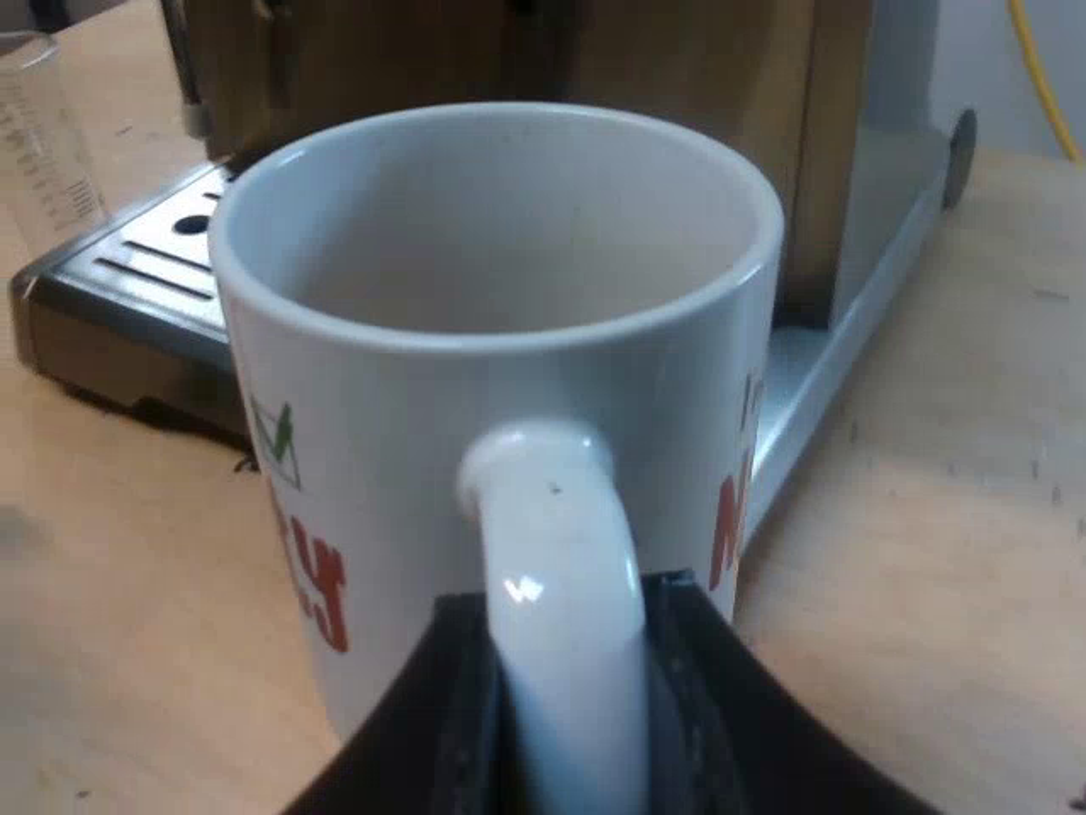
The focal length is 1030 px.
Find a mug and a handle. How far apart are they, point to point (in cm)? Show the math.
Mug: pixel (499, 306), depth ≈ 19.2 cm
Handle: pixel (537, 488), depth ≈ 11.5 cm
Gap across the image ≈ 3.0 cm
Depth gap = 19.2 - 11.5 = 7.7 cm
Total distance = √(gap across the image² + depth gap²) = √(3.0² + 7.7²) = 8.3 cm
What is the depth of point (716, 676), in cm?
8.8
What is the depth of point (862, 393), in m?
0.448
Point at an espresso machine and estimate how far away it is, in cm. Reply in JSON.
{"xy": [811, 85], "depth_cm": 34.3}
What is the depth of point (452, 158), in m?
0.178
